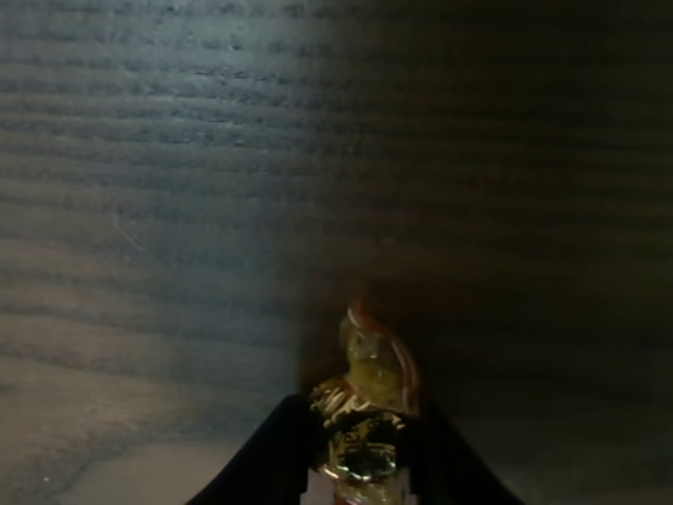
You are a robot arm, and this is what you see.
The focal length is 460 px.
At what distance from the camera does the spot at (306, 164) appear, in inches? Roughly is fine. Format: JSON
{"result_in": 3}
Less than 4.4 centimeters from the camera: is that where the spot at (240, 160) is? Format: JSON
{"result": false}
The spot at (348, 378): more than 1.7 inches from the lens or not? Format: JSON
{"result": true}
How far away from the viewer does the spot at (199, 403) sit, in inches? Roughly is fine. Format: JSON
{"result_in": 4}
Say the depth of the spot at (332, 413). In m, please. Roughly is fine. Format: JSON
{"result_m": 0.08}
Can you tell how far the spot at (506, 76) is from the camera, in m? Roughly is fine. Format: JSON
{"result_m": 0.07}
